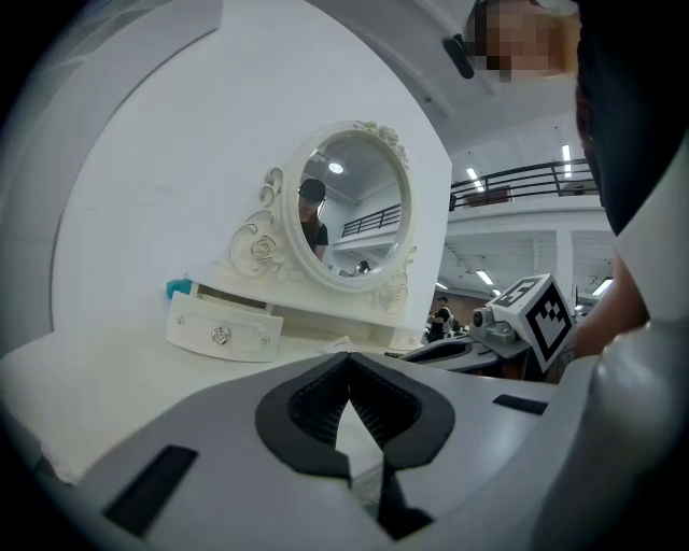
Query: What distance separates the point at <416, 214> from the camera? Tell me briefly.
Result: The point at <416, 214> appears at a camera distance of 67.3 cm.
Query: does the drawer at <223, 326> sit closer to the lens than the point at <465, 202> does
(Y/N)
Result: Y.
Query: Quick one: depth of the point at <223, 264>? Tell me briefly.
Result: In camera coordinates, the point at <223, 264> has a depth of 35.3 cm.
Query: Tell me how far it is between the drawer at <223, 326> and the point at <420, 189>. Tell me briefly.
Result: Straight-line distance, the drawer at <223, 326> to the point at <420, 189>: 86.5 cm.
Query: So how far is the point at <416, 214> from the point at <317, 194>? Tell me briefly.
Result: The point at <317, 194> lies at a distance from the point at <416, 214> of about 44.6 cm.
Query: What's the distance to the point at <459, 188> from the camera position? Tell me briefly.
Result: The camera is separated from the point at <459, 188> by 303.1 cm.
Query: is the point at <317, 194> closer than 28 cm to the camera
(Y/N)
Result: N.
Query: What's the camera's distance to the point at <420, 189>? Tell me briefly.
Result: The point at <420, 189> has a depth from the camera of 68.8 cm.
